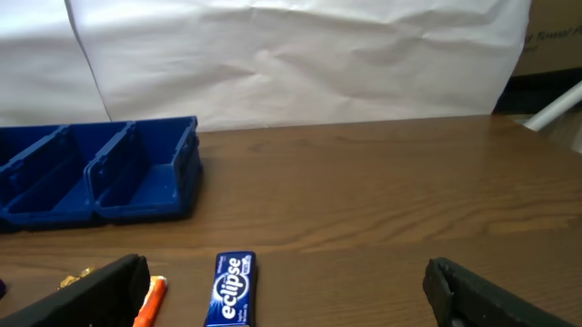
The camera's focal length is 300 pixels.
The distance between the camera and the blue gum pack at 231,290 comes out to 26.2 cm.
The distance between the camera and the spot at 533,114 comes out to 77.3 cm.
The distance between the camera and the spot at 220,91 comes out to 55.4 cm.
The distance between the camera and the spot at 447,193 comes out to 41.0 cm.
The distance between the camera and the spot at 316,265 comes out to 30.9 cm.
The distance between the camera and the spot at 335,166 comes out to 48.0 cm.
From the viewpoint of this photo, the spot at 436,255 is 31.6 cm away.
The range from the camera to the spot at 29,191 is 36.3 cm.
